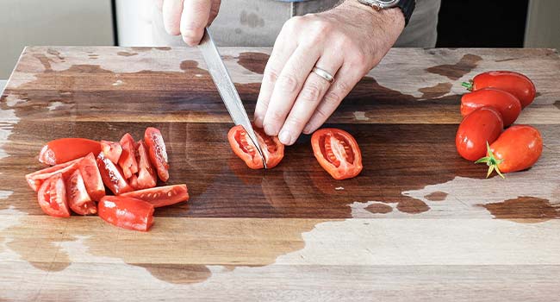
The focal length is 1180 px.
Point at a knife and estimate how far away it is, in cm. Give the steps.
Position in the image: (227, 88)
Edge pixels: (205, 29), (265, 167)
Apparent span = sqrt((265 - 205)^2 + (167 - 29)^2) = 150 px
Physical span ≈ 14.5 cm
Depth = focal length * physical span / apparent span = 1180 * 14.5 / 150 = 114.1 cm
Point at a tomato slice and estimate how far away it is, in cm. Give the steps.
Position in the image: (161, 195)
Edge pixels: (121, 195), (188, 194)
Apparent span = sqrt((188 - 121)^2 + (195 - 194)^2) = 67 px
Physical span ≈ 6.0 cm
Depth = focal length * physical span / apparent span = 1180 * 6.0 / 67 = 105.7 cm
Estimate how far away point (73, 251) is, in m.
0.990
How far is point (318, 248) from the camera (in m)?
0.999
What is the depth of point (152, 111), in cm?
119.4
